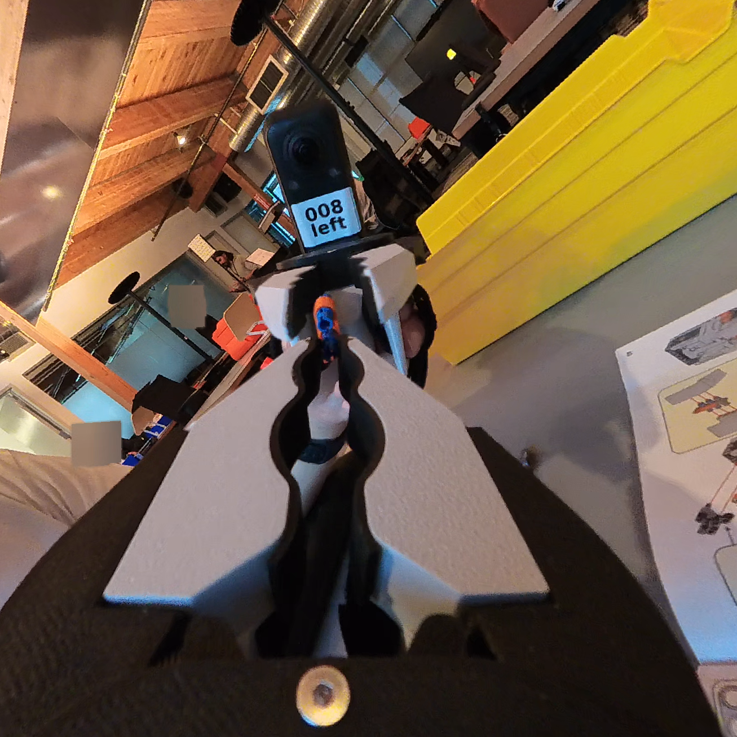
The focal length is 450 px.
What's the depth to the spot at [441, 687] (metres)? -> 0.051 m
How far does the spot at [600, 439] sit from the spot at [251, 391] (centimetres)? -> 21.2 cm
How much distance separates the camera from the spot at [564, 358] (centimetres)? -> 32.6 cm
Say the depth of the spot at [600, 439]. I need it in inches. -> 9.9 in
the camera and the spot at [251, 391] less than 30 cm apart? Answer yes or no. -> yes
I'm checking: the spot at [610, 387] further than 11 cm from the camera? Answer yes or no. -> yes
